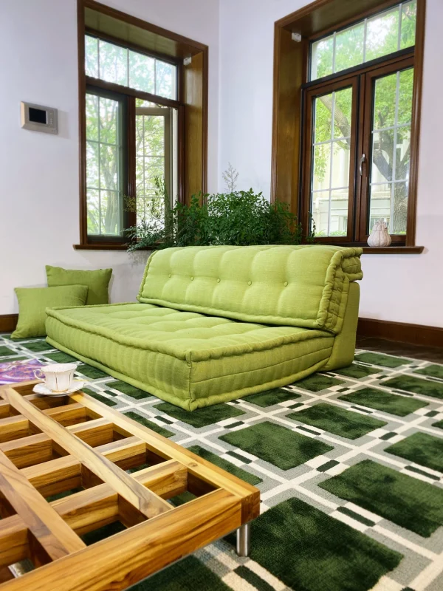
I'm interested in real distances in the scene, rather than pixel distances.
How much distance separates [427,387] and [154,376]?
139cm

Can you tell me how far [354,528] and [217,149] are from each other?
487cm

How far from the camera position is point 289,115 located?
4.70 metres

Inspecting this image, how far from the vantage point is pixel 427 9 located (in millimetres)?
3488

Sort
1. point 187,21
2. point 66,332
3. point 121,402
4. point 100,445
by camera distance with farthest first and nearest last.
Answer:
point 187,21 > point 66,332 > point 121,402 > point 100,445

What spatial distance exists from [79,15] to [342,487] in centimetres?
462

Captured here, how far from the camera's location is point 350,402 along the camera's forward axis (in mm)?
2047

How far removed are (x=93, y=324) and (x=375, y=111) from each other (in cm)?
324

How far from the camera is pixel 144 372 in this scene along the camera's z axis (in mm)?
2115

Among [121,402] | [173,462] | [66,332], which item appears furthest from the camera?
[66,332]

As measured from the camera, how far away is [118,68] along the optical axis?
15.9 feet

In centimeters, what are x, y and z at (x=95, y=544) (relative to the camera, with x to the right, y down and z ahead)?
(-20, 40, 73)

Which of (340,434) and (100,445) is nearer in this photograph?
(100,445)

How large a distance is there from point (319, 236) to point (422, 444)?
3268mm

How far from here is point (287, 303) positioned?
8.14ft

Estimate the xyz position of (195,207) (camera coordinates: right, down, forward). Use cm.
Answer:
(-26, -87, 443)

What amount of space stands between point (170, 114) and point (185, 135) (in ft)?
0.97

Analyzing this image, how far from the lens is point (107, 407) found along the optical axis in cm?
142

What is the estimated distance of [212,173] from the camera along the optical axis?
533cm

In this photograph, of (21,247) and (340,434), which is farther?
(21,247)

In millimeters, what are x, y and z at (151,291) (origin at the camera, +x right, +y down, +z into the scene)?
(-528, -31, 3420)

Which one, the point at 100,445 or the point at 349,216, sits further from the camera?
the point at 349,216

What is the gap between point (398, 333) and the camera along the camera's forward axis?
3.72 metres
